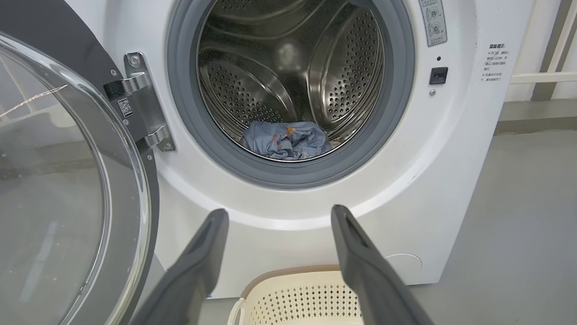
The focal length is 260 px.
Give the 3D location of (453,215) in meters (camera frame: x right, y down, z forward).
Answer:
(0.280, 0.090, 0.440)

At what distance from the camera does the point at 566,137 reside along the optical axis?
3.338 feet

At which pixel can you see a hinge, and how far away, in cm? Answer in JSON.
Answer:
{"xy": [144, 102], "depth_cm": 33.2}

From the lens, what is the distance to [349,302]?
501 millimetres

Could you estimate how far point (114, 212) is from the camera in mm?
261

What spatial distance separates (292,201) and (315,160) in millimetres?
79

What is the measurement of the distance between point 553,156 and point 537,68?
472 millimetres

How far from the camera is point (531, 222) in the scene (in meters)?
0.67

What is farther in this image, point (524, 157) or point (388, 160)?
point (524, 157)

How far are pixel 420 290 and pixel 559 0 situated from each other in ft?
4.26

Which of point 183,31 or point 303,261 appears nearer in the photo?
point 183,31

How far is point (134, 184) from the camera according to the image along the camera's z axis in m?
0.23

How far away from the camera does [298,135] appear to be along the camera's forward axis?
53.1cm

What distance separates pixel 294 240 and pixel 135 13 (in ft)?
1.31

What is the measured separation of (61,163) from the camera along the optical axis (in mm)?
252

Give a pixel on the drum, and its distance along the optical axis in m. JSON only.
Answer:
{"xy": [287, 62], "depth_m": 0.659}

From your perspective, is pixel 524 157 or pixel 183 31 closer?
pixel 183 31

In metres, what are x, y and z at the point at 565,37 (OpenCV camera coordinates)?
(1.147, -0.521, 1.026)

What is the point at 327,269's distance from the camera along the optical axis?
473 millimetres
